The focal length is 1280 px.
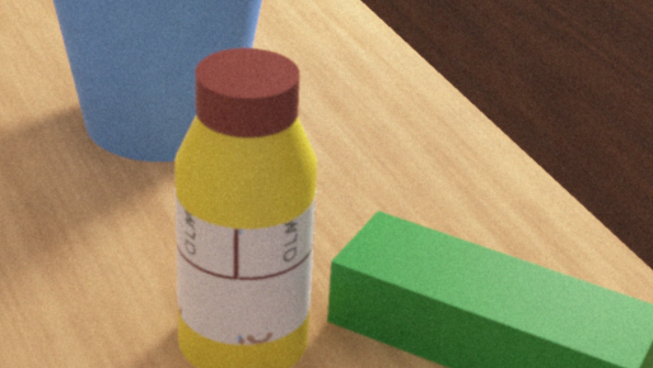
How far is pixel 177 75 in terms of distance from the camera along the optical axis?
0.482 metres

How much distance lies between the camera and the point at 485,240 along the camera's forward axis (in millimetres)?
476

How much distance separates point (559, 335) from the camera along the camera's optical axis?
39.2cm

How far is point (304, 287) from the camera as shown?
15.75 inches

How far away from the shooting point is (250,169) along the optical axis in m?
0.366

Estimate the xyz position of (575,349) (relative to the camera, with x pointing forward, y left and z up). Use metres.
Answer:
(0.387, -0.075, -0.050)

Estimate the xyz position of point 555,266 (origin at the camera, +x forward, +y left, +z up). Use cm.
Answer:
(46.4, -8.3, -3.0)

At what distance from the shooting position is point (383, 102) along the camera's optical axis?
0.558m

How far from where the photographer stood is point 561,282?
0.414 metres

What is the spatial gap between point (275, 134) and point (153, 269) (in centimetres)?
10.6

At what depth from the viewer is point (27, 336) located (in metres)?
0.418

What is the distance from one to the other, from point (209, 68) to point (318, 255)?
115 millimetres

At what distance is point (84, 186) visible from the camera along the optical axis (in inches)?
19.39

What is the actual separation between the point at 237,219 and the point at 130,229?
110 millimetres

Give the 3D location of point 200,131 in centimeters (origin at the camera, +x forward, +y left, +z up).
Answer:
(37.1, 3.6, 1.5)
